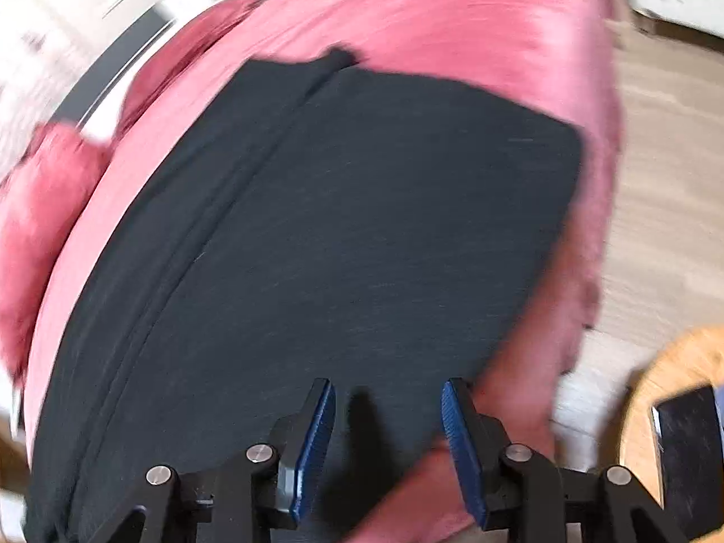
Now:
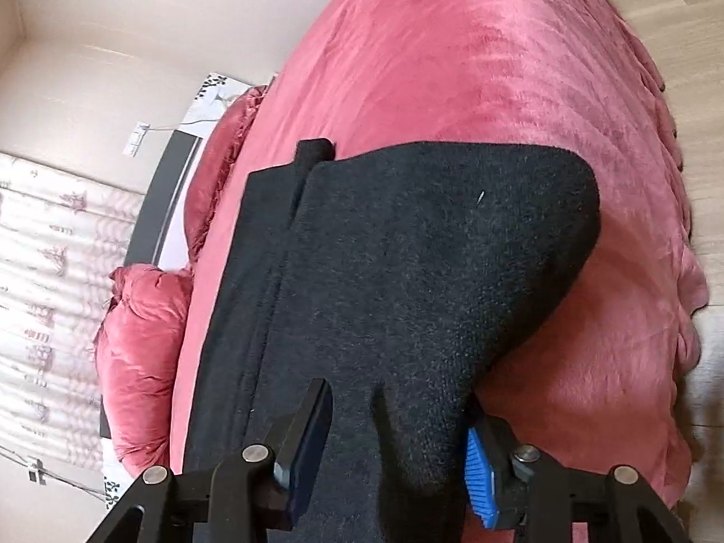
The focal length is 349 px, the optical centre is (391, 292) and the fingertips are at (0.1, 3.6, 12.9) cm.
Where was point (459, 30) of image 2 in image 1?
[515, 30]
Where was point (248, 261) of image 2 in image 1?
[217, 134]
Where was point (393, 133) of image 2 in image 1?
[448, 69]
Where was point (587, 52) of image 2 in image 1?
[593, 93]
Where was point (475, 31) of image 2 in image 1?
[526, 36]
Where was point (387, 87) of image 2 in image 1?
[441, 38]
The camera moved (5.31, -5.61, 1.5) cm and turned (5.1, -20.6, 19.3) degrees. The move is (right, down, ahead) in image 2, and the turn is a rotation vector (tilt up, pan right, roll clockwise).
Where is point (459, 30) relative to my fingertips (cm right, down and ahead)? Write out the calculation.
Match in image 1: (515, 30)
Lens distortion: noticeable, but triangulation still works here
Without the rotation = (515, 30) rotated by (-5.1, 20.6, -19.3) degrees = (558, -10)
Disparity in x = 558 - 459 = 99 px
Pixels from centre = 558 - 391 = 167 px
Depth = (focal length * move right - pixels from centre * move ahead) / disparity = (349 * 5.31 - 167 * 1.5) / 99 = (1853.19 - 250.5) / 99 = 1602.69 / 99 = 16.2 cm
Right of the camera: about 4.1 cm
Down from the camera: about -15.7 cm
Offset = (right, down, depth) - fingertips = (4.1, -15.7, 16.2) - (0.1, 3.6, 12.9) = (4.0, -19.3, 3.3) cm
If I closed now, would that point be between the fingertips? no
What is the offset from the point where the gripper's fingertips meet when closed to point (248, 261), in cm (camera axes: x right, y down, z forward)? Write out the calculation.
Match in image 1: (217, 134)
Lens distortion: too large to triangulate
Depth: about 33.3 cm
Right of the camera: about -14.5 cm
Down from the camera: about -3.2 cm
Offset = (right, down, depth) - fingertips = (-14.5, -3.2, 33.3) - (0.1, 3.6, 12.9) = (-14.6, -6.8, 20.4) cm
If I closed now, would that point be between the fingertips? no
